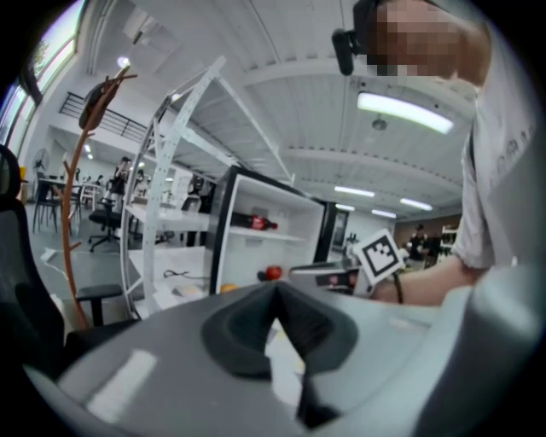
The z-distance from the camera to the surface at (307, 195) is 47.1 cm.
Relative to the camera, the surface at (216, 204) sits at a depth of 41.5 cm.
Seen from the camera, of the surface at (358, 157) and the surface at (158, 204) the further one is the surface at (358, 157).
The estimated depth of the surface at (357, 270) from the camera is 17.6 cm.
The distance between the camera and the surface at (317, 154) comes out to 253.3 cm.
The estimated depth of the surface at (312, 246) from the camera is 53.0 cm.
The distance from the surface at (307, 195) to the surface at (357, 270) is 34.0 cm.
